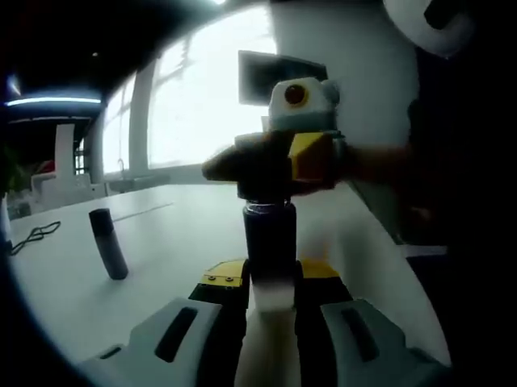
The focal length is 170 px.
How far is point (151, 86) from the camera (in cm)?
174.0
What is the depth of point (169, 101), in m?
1.626
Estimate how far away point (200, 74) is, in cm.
144.4
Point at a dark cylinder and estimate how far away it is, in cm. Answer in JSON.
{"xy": [270, 223], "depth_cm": 9.0}
